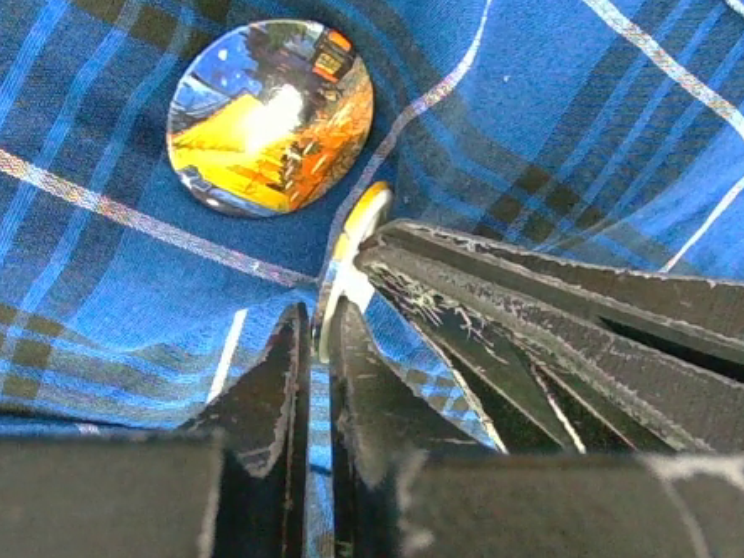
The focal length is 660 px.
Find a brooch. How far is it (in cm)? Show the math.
Pixel: (269, 140)
Endpoints: (189, 189), (351, 45)
Apparent size = sqrt((351 - 189)**2 + (189 - 45)**2) = 217 px
Physical size ~ 4.2 cm
Depth = focal length * physical size / apparent size = 660 * 4.2 / 217 = 12.8 cm
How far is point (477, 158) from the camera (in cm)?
14.5
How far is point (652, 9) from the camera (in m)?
0.144
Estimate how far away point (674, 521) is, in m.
0.032
